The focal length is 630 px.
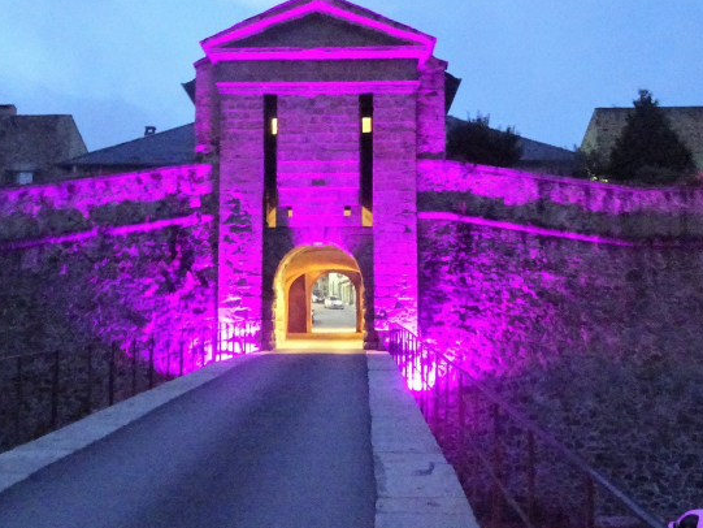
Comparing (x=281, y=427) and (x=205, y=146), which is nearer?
(x=281, y=427)

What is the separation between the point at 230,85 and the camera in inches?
670

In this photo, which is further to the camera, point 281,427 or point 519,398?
point 519,398

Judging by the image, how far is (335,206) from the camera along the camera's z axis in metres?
16.9

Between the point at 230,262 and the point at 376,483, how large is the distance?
40.3ft

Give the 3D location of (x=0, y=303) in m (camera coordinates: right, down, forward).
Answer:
(-9.27, 1.05, 16.33)

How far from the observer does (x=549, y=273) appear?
16.9 metres

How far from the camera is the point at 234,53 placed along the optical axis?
671 inches

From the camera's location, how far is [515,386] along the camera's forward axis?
1617cm

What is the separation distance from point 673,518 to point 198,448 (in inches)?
525

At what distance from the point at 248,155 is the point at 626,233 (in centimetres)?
1044

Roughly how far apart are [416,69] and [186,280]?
8380 mm

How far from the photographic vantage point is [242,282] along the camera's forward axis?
1653 centimetres

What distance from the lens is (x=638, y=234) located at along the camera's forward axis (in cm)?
1710

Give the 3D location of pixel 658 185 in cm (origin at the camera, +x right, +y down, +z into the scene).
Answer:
(842, -215, 1745)

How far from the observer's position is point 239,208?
16.8 meters

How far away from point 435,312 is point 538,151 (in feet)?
44.6

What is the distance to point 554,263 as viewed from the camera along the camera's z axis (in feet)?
55.7

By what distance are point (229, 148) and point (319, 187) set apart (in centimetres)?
265

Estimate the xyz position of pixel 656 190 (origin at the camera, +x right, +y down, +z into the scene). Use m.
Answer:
(8.29, -1.99, 17.26)
